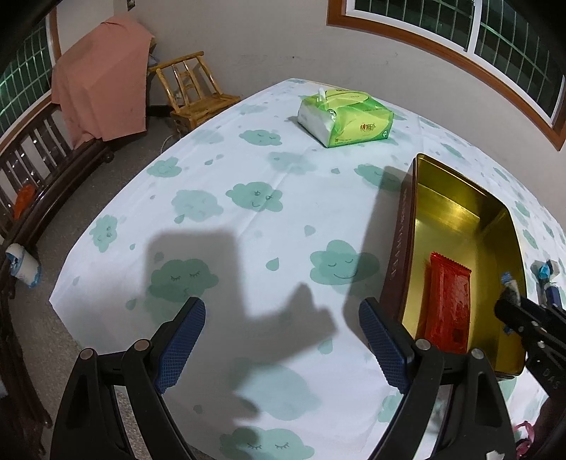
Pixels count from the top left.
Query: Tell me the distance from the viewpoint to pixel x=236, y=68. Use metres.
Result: 1.098 metres
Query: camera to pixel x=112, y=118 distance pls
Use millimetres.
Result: 1107 millimetres
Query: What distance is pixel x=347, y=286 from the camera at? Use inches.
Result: 7.1 inches
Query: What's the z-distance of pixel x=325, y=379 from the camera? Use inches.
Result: 5.5 inches
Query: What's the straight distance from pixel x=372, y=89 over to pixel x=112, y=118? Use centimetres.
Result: 182.1 centimetres
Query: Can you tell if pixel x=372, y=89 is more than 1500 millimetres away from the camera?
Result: no
